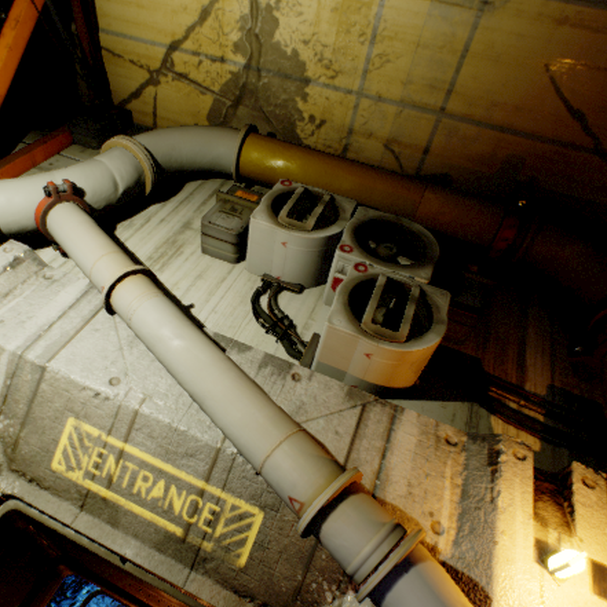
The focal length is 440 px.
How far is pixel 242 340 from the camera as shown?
12.2ft

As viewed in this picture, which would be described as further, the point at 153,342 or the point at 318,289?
the point at 318,289

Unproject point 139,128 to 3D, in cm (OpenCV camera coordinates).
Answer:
(-233, -245, 613)

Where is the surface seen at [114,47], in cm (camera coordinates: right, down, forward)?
(-241, -322, 551)

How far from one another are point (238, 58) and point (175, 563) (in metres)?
5.10

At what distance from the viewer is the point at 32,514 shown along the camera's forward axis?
276 centimetres

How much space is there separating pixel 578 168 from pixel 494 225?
1.10 metres

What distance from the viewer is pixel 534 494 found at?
2.83 metres

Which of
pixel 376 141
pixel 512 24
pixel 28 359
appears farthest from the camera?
pixel 376 141

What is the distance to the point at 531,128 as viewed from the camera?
474 cm

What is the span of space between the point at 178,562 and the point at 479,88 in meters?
4.90

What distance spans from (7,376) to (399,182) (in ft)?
13.0

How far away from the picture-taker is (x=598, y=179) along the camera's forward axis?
484 centimetres

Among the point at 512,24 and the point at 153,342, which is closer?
the point at 153,342

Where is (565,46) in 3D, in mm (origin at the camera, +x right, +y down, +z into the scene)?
(2223, -2209, 4270)

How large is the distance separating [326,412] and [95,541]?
1.76m

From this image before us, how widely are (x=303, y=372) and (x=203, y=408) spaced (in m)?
0.85

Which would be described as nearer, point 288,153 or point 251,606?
point 251,606

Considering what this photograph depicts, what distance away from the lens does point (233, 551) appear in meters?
2.63

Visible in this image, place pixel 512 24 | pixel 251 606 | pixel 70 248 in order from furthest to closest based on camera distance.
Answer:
1. pixel 512 24
2. pixel 70 248
3. pixel 251 606

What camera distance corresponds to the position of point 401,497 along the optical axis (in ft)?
8.85

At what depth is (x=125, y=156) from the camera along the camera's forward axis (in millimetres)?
4294

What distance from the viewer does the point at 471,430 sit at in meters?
3.50
